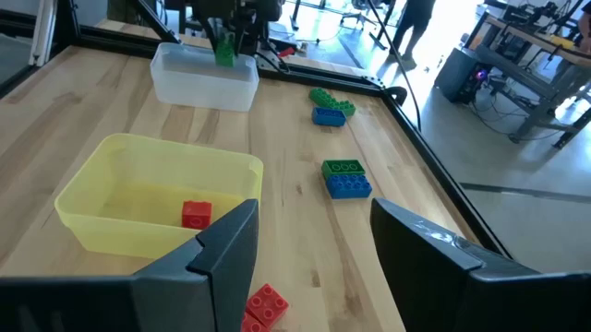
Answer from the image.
the yellow tray at (x=110, y=175) side relative to gripper (left/right) ... Left
the yellow tray at (x=110, y=175) approach depth from the jaw tips ... 23.4 cm
